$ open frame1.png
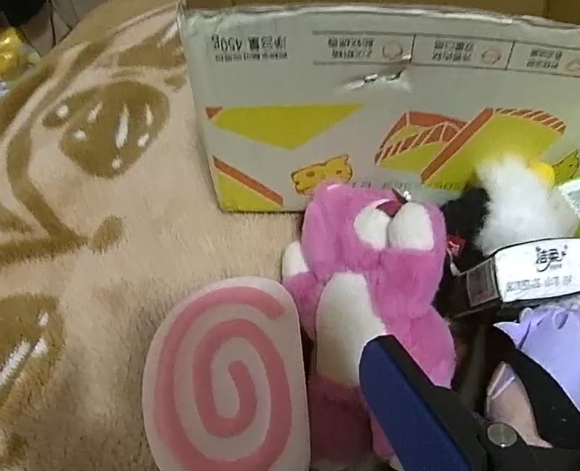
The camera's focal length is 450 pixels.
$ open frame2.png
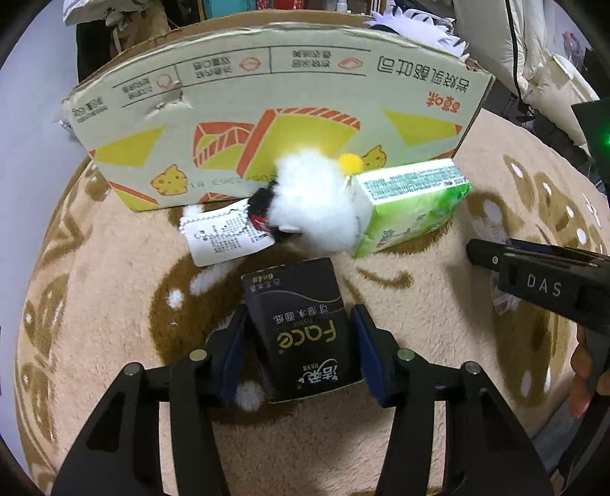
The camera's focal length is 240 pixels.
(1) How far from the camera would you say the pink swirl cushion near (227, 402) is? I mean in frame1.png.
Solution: 130 millimetres.
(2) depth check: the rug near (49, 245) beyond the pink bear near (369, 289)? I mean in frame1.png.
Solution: Yes.
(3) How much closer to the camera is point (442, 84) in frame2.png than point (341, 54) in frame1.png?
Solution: 65 millimetres.
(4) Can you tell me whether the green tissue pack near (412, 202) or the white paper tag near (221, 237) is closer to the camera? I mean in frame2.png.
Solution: The green tissue pack.
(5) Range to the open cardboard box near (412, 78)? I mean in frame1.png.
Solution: 156 millimetres.
